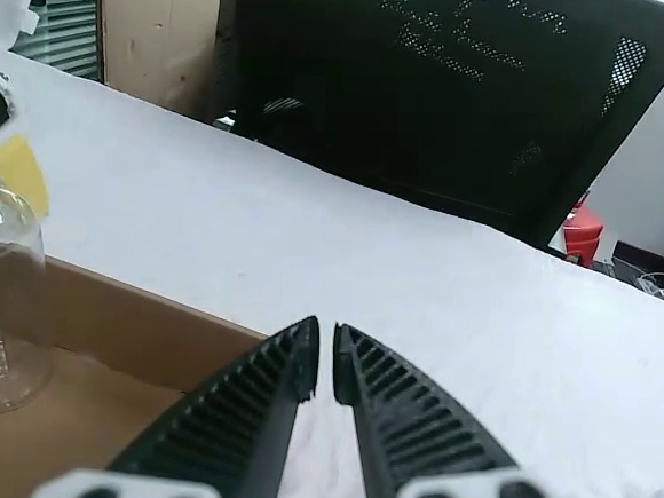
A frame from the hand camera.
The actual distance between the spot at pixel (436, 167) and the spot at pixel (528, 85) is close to 120 mm.
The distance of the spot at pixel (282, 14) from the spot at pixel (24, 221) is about 408 mm.
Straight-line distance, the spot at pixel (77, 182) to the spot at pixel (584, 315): 360 mm.
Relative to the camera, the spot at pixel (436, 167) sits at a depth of 551 mm.
